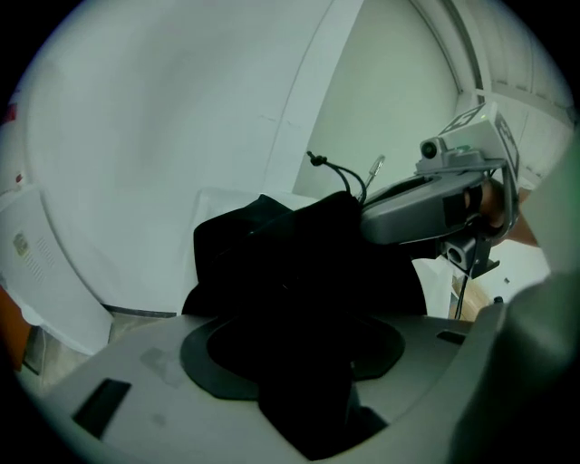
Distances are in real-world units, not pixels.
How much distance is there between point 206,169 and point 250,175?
0.386 ft

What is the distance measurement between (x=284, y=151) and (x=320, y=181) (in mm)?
297

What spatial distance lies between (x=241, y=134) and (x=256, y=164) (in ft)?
0.28

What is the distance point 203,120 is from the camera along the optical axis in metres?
0.23

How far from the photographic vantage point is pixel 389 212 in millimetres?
72

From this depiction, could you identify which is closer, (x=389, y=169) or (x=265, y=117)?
(x=265, y=117)

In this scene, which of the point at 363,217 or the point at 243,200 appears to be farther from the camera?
the point at 243,200

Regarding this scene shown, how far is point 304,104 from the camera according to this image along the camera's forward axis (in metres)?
0.28

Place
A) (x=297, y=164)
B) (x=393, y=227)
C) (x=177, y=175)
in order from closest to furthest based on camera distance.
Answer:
(x=393, y=227), (x=177, y=175), (x=297, y=164)

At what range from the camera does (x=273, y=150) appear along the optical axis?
335 millimetres

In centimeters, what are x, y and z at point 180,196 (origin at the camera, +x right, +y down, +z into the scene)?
(-29.8, -9.6, 30.6)

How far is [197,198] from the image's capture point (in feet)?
1.07

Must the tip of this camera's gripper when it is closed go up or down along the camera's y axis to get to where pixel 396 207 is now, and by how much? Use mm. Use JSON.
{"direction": "up", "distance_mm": 68}

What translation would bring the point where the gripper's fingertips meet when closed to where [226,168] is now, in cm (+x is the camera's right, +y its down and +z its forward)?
(-17.6, -21.8, 20.7)

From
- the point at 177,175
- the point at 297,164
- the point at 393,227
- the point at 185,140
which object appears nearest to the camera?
the point at 393,227

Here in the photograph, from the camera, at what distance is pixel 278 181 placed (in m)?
0.39

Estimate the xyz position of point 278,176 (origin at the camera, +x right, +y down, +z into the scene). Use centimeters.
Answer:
(-3.6, -16.2, 38.2)

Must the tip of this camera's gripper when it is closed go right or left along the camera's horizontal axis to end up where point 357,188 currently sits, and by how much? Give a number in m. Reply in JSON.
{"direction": "right", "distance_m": 0.349}

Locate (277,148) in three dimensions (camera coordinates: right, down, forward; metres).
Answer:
(-0.036, -0.225, 0.334)

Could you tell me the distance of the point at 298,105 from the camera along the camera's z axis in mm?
282

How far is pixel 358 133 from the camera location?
0.52m

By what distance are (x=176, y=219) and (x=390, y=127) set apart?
1053 mm

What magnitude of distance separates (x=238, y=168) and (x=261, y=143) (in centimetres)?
8.7

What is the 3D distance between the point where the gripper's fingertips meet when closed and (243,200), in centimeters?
31.5

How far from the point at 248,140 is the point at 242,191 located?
13.9 cm

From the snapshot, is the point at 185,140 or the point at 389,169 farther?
the point at 389,169

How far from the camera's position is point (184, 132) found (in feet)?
0.75
